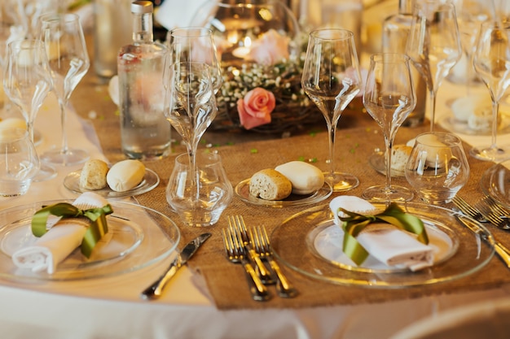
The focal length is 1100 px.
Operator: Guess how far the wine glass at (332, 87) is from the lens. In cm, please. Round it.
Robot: 176 cm.
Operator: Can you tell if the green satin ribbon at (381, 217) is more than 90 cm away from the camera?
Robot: Yes.
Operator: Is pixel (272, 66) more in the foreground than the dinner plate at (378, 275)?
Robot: No.
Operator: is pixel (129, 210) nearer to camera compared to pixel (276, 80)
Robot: Yes.
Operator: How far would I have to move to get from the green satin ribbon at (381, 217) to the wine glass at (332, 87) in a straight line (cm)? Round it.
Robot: 30 cm.
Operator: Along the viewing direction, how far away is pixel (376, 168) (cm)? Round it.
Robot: 190 cm.
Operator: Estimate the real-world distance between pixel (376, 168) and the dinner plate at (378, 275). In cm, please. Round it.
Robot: 48 cm.
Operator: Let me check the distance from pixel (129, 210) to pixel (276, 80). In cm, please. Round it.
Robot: 55 cm.
